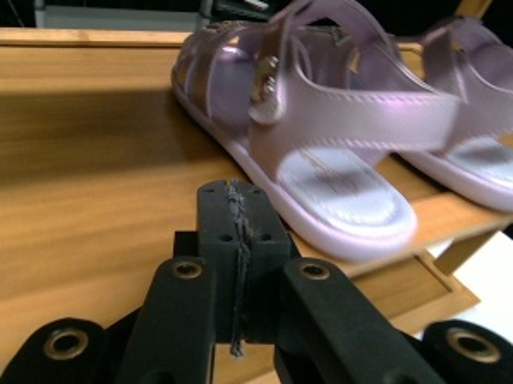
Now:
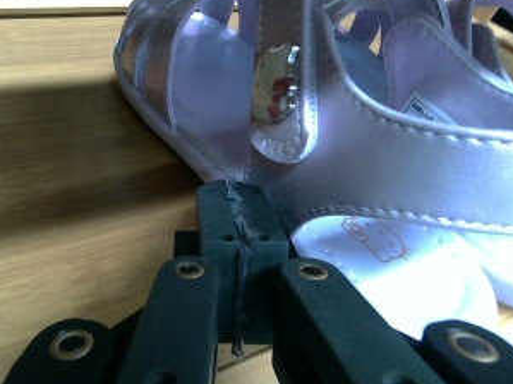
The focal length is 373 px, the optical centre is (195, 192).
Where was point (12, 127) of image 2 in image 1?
[125, 114]
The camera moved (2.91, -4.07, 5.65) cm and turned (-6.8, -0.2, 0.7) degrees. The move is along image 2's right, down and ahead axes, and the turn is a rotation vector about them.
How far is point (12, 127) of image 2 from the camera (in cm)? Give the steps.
In image 1: (125, 114)
Lens distortion: small
With the camera's turn undone = (125, 114) rotated by (6.8, 0.2, -0.7) degrees = (123, 67)
Shift in x = 123 - 12 = 111 px
Pixels from centre = 123 - 195 = -72 px
Depth = (focal length * move right - pixels from centre * move ahead) / shift = (373 * 2.91 - (-72) * 5.65) / 111 = (1085.43 - (-406.8)) / 111 = 1492.23 / 111 = 13.4 cm
